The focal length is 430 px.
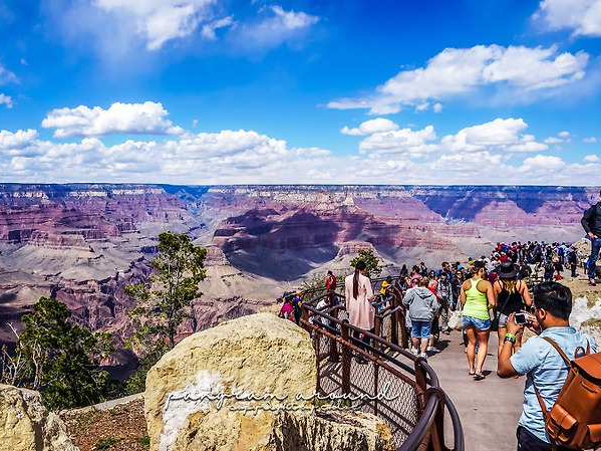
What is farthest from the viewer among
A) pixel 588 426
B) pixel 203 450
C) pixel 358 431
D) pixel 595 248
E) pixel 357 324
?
pixel 595 248

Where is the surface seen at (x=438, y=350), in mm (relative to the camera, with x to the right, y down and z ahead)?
(2839, 2571, 8994)

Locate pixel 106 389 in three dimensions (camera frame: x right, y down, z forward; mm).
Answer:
(-9551, 8061, 20730)

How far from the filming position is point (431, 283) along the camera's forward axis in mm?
9820

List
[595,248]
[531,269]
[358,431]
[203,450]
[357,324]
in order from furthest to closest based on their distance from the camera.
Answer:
1. [531,269]
2. [595,248]
3. [357,324]
4. [358,431]
5. [203,450]

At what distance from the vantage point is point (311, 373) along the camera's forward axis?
448 centimetres

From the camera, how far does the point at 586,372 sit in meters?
2.81

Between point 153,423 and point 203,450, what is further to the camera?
point 153,423

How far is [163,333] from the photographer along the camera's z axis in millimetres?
23460

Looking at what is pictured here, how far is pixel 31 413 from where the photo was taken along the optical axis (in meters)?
3.65

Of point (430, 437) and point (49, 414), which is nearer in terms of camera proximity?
point (430, 437)

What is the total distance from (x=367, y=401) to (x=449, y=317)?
6064mm

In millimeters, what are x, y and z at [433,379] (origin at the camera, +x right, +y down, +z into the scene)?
(1090, 1263, 3581)

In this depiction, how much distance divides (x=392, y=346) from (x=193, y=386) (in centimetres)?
209

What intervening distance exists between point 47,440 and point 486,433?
484 cm

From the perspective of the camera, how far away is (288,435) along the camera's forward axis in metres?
3.49

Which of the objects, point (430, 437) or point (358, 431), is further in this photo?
point (358, 431)

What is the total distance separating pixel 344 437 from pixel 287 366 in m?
0.86

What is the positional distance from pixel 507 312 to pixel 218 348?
5.02 meters

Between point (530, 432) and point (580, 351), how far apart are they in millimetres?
733

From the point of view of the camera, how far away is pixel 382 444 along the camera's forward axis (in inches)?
163

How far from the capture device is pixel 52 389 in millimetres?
18768

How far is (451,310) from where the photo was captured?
12.3 meters
